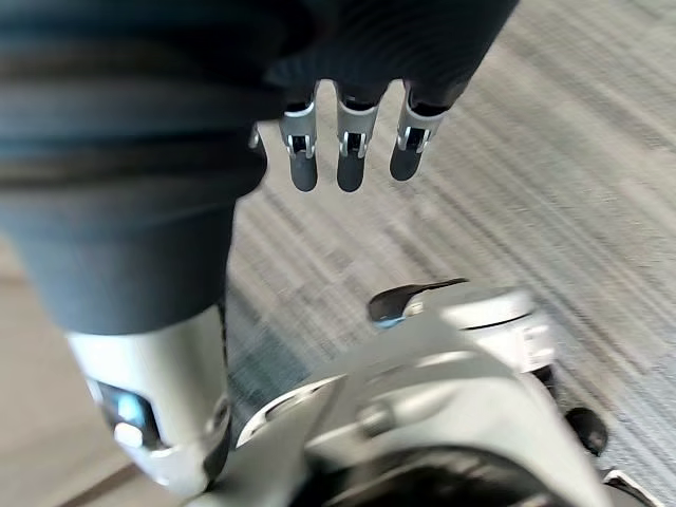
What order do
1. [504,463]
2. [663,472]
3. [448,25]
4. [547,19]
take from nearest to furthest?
[448,25] < [504,463] < [663,472] < [547,19]

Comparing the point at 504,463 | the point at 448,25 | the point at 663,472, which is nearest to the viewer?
the point at 448,25

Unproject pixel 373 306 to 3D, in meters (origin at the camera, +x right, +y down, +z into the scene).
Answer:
(0.080, 0.075, 0.581)

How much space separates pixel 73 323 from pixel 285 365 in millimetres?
595

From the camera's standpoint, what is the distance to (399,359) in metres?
0.17

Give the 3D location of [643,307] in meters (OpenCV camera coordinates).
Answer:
(0.472, 0.063, 0.475)

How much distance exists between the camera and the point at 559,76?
1.818 feet

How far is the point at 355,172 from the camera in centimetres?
17.9

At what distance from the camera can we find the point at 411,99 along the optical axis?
0.395 ft

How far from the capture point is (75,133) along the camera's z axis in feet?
0.15

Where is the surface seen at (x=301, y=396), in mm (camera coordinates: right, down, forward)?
(-14, 67, 163)

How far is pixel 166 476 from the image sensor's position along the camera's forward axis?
0.273 feet

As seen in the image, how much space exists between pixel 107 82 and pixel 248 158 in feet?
0.08

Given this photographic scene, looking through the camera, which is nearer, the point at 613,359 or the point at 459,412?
the point at 459,412

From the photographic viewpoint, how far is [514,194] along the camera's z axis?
0.55m

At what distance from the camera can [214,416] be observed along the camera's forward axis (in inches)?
3.29

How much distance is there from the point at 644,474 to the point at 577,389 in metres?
0.15

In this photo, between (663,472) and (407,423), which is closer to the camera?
(407,423)

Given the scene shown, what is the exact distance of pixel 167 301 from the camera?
2.55 inches

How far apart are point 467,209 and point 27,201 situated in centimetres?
59.9

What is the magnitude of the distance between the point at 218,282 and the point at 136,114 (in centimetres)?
3.7

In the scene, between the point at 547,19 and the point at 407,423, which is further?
the point at 547,19

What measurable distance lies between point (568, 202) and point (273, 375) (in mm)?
606
